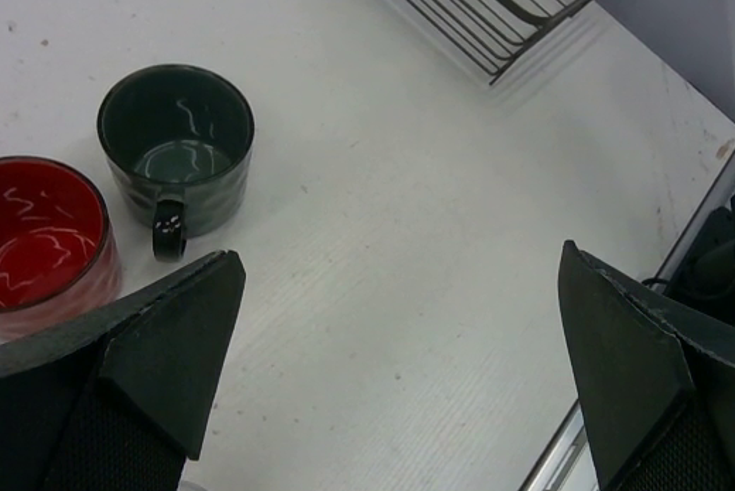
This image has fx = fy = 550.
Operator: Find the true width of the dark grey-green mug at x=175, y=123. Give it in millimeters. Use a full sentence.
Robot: The dark grey-green mug at x=175, y=123 measures 90 mm across.
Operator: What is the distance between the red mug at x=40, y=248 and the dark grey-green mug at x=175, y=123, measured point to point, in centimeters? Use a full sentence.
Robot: From the red mug at x=40, y=248 to the dark grey-green mug at x=175, y=123 it is 11.5 cm.
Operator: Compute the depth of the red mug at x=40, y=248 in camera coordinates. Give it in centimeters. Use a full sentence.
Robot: The depth of the red mug at x=40, y=248 is 34.1 cm.
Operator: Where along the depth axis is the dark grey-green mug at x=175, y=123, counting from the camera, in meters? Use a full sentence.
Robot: The depth of the dark grey-green mug at x=175, y=123 is 0.382 m.
